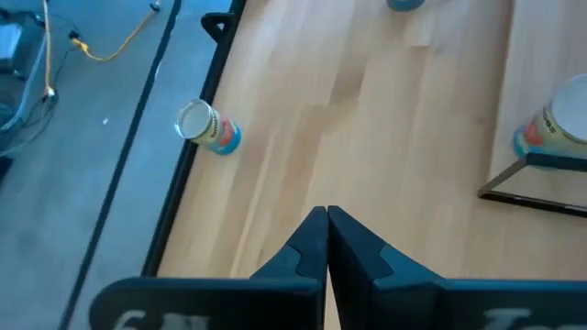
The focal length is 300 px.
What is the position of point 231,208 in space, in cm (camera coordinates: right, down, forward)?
(-11.4, 7.1, 52.5)

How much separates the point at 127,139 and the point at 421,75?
1.865 metres

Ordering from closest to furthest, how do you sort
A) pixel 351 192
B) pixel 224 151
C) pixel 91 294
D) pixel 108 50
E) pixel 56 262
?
pixel 351 192 < pixel 224 151 < pixel 91 294 < pixel 56 262 < pixel 108 50

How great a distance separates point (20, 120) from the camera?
2262 mm

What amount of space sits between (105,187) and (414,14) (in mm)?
1934

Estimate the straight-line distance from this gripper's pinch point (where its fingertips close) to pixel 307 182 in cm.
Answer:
38.1

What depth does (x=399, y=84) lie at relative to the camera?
0.479 metres

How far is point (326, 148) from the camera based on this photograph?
1.623 feet

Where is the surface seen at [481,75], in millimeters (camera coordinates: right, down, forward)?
(277, -139, 440)

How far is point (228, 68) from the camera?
24.06 inches

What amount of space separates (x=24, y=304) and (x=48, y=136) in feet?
3.707

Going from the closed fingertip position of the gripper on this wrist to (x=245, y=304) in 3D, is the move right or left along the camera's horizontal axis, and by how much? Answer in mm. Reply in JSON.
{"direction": "left", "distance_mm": 16}

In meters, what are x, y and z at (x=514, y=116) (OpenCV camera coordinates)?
(0.275, -0.065, 0.370)

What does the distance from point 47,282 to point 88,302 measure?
0.392m

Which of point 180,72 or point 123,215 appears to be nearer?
point 123,215

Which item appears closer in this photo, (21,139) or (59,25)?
(21,139)

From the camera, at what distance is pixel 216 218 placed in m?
0.530

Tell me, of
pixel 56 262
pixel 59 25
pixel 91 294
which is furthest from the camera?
pixel 59 25

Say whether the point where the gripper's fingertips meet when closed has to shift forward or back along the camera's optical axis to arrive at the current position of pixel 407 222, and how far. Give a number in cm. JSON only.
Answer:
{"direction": "forward", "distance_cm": 31.4}

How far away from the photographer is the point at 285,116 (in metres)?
0.536

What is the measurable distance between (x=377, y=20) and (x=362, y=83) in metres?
0.125

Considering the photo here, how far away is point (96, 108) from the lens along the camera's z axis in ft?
6.664

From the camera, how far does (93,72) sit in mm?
2142

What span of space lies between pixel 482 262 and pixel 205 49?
1844 millimetres

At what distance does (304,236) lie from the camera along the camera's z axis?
79mm

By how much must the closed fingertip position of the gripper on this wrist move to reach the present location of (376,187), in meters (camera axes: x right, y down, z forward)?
(0.112, 0.010, 0.341)

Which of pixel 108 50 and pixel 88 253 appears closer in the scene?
pixel 88 253
